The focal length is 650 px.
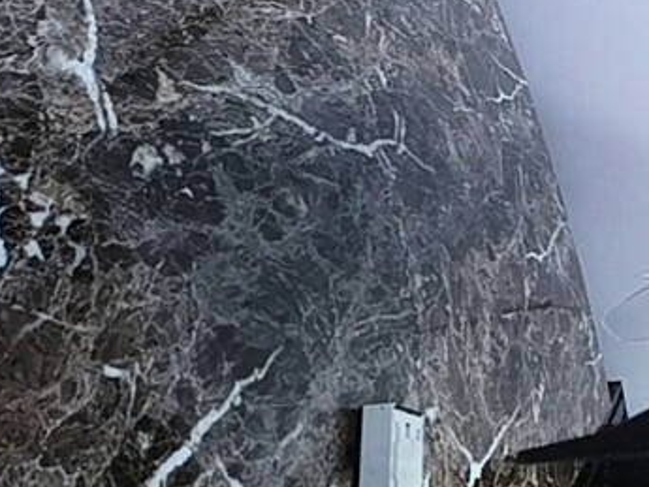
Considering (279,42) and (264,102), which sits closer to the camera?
(264,102)

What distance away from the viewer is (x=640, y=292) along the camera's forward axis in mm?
774

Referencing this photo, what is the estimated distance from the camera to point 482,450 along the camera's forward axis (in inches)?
16.24

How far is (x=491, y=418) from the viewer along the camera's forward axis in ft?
1.427

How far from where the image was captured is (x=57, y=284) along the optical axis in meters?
0.197

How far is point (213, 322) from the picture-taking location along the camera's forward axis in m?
0.250

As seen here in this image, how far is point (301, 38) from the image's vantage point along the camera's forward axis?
353 mm

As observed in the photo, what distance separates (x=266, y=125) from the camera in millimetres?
307

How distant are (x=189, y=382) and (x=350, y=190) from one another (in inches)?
6.29

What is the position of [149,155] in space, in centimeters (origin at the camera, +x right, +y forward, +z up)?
(-6.8, 24.3, 3.4)

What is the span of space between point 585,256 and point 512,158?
276 millimetres

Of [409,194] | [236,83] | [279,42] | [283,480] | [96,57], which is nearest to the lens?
[96,57]

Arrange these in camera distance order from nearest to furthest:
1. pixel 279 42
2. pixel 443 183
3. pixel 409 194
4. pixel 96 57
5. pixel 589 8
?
pixel 96 57, pixel 279 42, pixel 409 194, pixel 443 183, pixel 589 8

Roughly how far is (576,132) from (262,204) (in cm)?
63.0

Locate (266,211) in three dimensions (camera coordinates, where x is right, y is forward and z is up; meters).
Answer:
(-0.026, 0.292, 0.014)

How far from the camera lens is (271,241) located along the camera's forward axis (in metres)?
0.290

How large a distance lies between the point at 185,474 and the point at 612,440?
0.148 metres

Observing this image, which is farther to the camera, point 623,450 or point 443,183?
point 443,183

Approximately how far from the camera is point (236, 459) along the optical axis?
0.240 metres

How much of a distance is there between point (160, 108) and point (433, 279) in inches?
8.65

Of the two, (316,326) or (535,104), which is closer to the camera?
(316,326)

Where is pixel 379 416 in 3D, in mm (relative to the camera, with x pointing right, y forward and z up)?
(26, 297, -81)

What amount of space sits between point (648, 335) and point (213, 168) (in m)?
0.707
